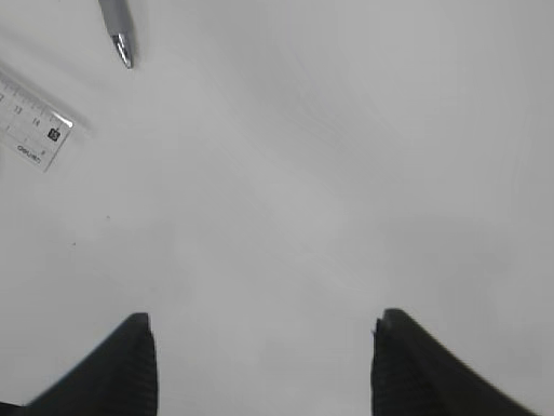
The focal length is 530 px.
### Would you say the grey pen at 118,11 is less than 0.44 m from the gripper's fingertips?
[A] No
[B] Yes
[B] Yes

### Estimate the left/right move needed to align the gripper with the ruler.
[A] left 0.115 m
[B] right 0.115 m
[A] left 0.115 m

### Give the vertical distance between the gripper's pointing direction and the ruler in the hand-mounted camera view.
Up 0.011 m

